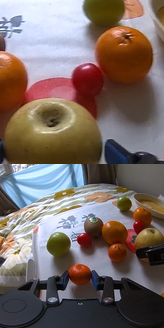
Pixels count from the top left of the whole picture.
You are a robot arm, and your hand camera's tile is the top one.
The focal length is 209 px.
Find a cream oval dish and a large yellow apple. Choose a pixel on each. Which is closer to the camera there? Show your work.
Cream oval dish: at (150, 0), depth ~ 23.8 cm
Large yellow apple: at (53, 145), depth ~ 10.8 cm
Comparison: 10.8 < 23.8
Closer: large yellow apple
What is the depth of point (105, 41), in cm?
19.4
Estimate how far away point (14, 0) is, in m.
0.326
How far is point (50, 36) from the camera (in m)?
0.264
